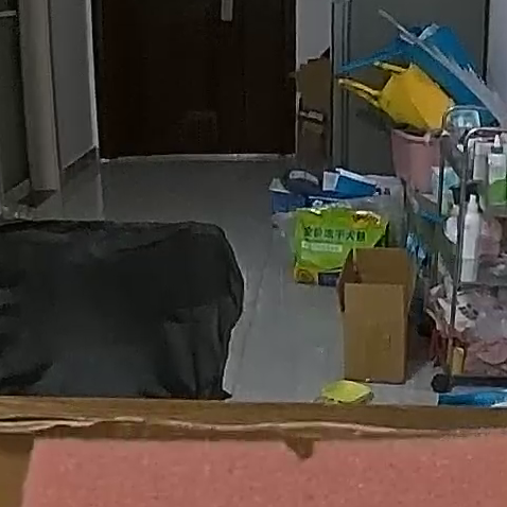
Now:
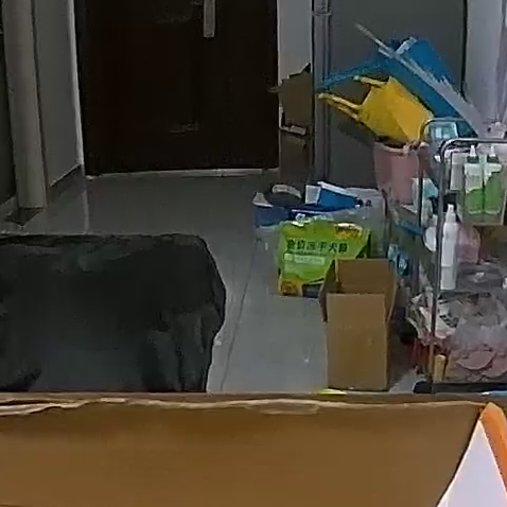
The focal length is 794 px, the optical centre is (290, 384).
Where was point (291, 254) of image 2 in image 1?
[307, 241]
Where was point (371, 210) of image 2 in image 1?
[390, 198]
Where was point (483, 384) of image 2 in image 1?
[502, 379]
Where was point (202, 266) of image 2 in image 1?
[219, 257]
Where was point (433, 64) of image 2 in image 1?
[455, 51]
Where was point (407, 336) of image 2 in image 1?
[425, 328]
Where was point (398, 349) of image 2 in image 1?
[415, 341]
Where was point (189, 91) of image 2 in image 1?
[205, 75]
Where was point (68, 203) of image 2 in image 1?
[82, 186]
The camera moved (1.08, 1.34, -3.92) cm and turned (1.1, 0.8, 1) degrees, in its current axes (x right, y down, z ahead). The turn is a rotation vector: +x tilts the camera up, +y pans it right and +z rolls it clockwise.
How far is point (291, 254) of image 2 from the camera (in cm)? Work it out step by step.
In image 1: (307, 241)
Lens distortion: small
With the camera's turn undone = (307, 241) rotated by (-1.1, -0.8, -1) degrees = (294, 257)
Shift in x = 294 - 291 = 3 px, too small to triangulate
Estimated depth ≈ 258.5 cm
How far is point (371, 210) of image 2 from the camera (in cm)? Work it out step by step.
In image 1: (390, 198)
Lens distortion: too large to triangulate
Estimated depth ≈ 263.8 cm
